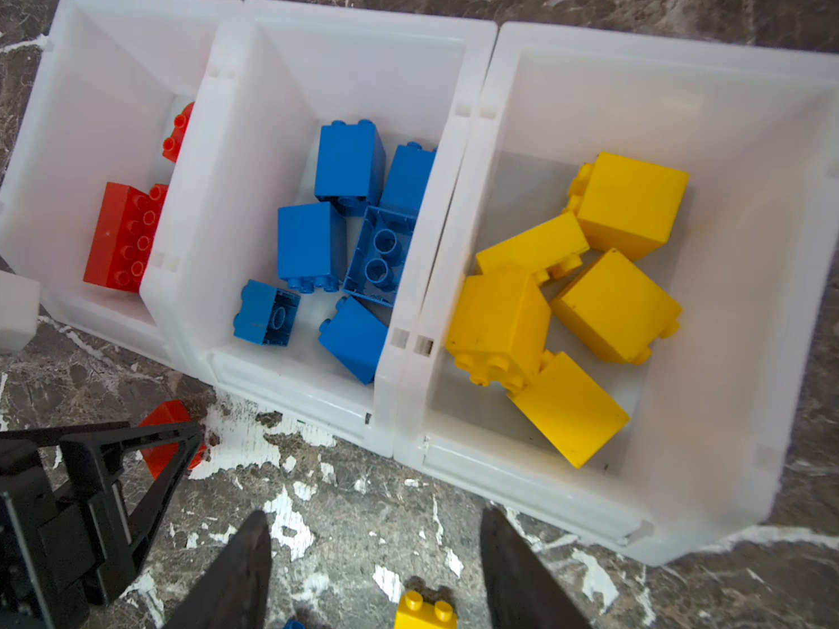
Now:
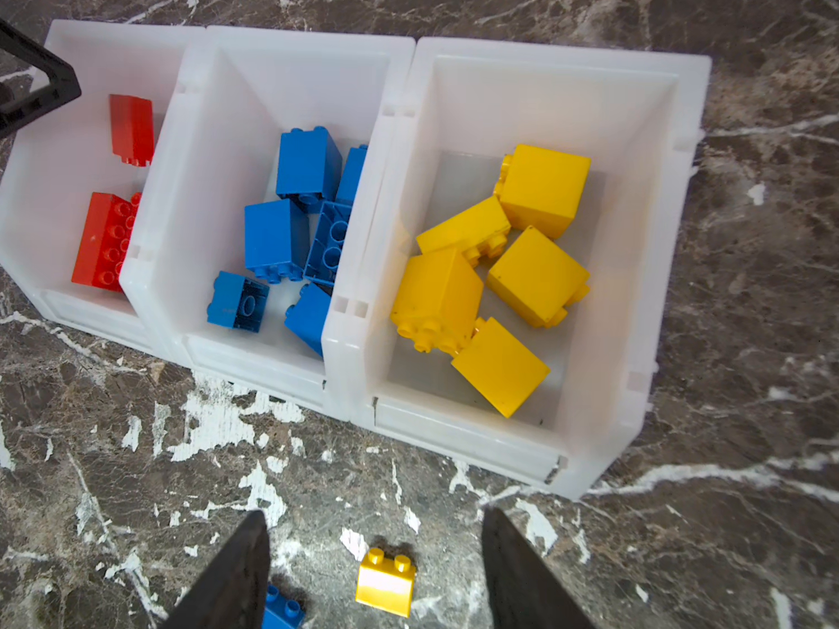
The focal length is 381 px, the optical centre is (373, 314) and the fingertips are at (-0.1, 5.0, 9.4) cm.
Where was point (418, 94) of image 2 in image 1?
[500, 92]
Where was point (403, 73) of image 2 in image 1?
[482, 65]
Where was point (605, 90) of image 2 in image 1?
[731, 96]
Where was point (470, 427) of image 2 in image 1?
[537, 479]
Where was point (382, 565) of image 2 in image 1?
[421, 612]
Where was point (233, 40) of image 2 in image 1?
[275, 17]
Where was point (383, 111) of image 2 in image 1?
[455, 110]
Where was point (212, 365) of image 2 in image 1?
[238, 384]
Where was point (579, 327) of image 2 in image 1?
[659, 363]
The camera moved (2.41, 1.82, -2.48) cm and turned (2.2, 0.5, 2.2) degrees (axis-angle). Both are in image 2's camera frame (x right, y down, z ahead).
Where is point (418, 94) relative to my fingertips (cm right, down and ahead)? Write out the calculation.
In image 1: (500, 92)
Lens distortion: small
Corrected for the turn = (500, 92) rotated by (-2.2, -0.5, -2.2) degrees = (486, 107)
Disparity in x = 486 - 418 = 68 px
Pixels from centre = 486 - 373 = 113 px
Depth = (focal length · move right - pixels from centre · move ahead) / disparity = (381 · 2.41 - 113 · (-2.48)) / 68 = (918.21 - (-280.24)) / 68 = 1198.45 / 68 = 17.6 cm
Right of the camera ≈ 2.1 cm
Down from the camera ≈ -9.6 cm
From the fingertips = (right, down, depth) - fingertips = (2.1, -9.6, 17.6) - (-0.1, 5.0, 9.4) = (2.2, -14.6, 8.2) cm
Would closing now pinch that exact spot? no
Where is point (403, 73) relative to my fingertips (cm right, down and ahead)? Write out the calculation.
In image 1: (482, 65)
Lens distortion: small
Corrected for the turn = (482, 65) rotated by (-2.2, -0.5, -2.2) degrees = (467, 82)
Disparity in x = 467 - 403 = 64 px
Pixels from centre = 467 - 373 = 94 px
Depth = (focal length · move right - pixels from centre · move ahead) / disparity = (381 · 2.41 - 94 · (-2.48)) / 64 = (918.21 - (-233.12)) / 64 = 1151.33 / 64 = 18.0 cm
Right of the camera ≈ 1.5 cm
Down from the camera ≈ -10.7 cm
From the fingertips = (right, down, depth) - fingertips = (1.5, -10.7, 18.0) - (-0.1, 5.0, 9.4) = (1.6, -15.7, 8.6) cm
Would closing now pinch that exact spot? no
